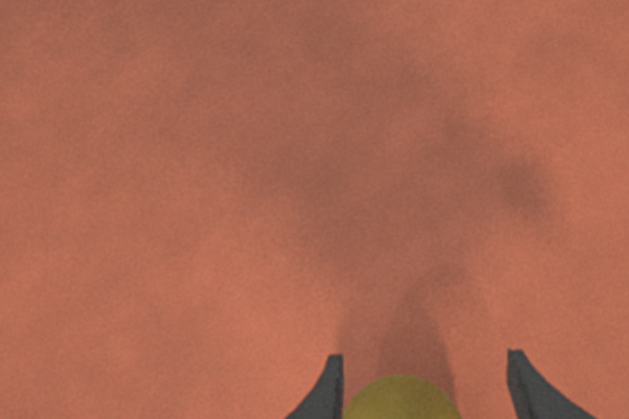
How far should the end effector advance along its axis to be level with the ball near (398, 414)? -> 2.0 centimeters
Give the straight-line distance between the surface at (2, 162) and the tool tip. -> 28.6 centimeters
